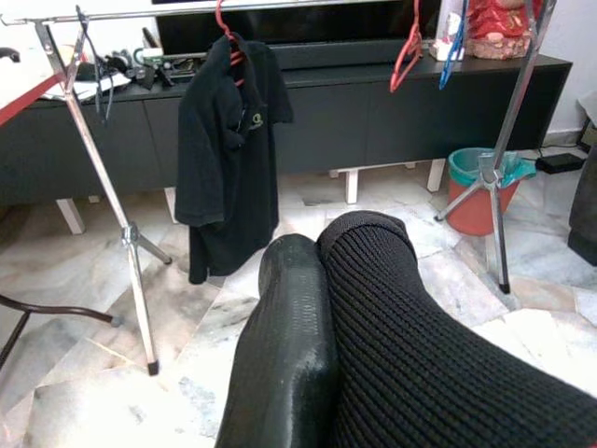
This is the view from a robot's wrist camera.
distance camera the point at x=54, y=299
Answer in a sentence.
From the lens, the point at x=54, y=299 is about 118.6 cm away.

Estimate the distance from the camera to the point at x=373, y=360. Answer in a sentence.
Seen from the camera, the point at x=373, y=360 lies at a depth of 6.6 cm.

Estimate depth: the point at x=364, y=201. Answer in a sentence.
From the lens, the point at x=364, y=201 is about 160.3 cm away.

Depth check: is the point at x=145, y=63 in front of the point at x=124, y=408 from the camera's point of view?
No.

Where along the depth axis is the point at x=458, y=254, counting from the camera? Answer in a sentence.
In this image, the depth of the point at x=458, y=254 is roughly 130.4 cm.

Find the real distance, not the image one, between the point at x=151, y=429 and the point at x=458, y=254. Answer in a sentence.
Going straight from the point at x=151, y=429 to the point at x=458, y=254 covers 105.6 cm.

